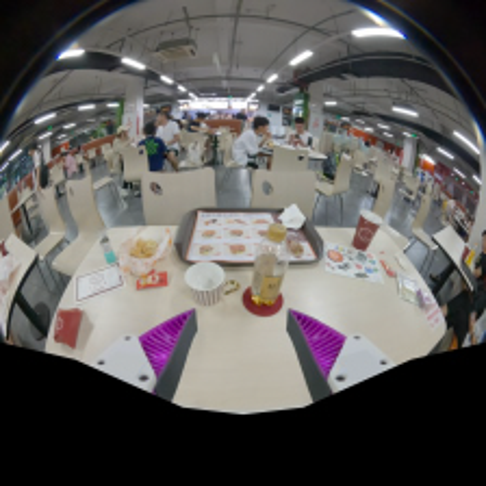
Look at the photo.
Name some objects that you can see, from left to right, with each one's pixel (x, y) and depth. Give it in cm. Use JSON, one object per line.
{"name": "small teal bottle", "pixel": [107, 250], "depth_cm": 42.1}
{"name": "food basket", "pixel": [129, 263], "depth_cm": 39.0}
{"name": "beige chair", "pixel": [135, 163], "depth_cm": 178.7}
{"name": "red sauce packet", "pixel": [152, 280], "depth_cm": 40.8}
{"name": "beige chair", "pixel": [168, 198], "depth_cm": 79.6}
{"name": "dark serving tray", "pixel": [187, 224], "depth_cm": 58.6}
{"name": "striped white mug", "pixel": [205, 280], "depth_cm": 41.7}
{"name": "red round coaster", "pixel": [261, 311], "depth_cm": 37.6}
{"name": "glass bottle", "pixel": [272, 254], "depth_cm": 30.8}
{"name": "beige chair", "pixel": [272, 189], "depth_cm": 85.7}
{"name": "beige chair", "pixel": [283, 159], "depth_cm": 166.5}
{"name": "crumpled white napkin", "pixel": [291, 218], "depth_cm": 64.7}
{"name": "beige chair", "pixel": [343, 172], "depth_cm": 177.3}
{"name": "red paper cup", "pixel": [367, 226], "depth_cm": 51.1}
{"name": "beige chair", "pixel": [382, 205], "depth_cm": 131.3}

